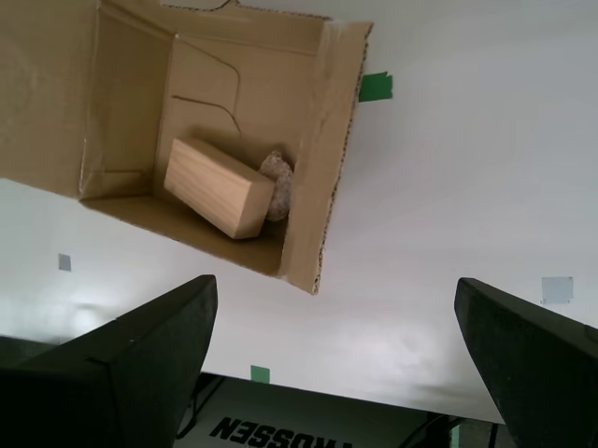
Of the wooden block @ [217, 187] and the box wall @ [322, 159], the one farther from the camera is the wooden block.
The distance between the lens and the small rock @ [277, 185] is 36.7 cm.
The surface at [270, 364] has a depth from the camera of 43.3 cm.
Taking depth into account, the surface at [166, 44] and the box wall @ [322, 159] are 29.7 cm apart.
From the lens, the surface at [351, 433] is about 59.8 cm away.
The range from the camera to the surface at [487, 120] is 32.1 cm.
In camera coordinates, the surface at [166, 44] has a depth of 40.8 cm.
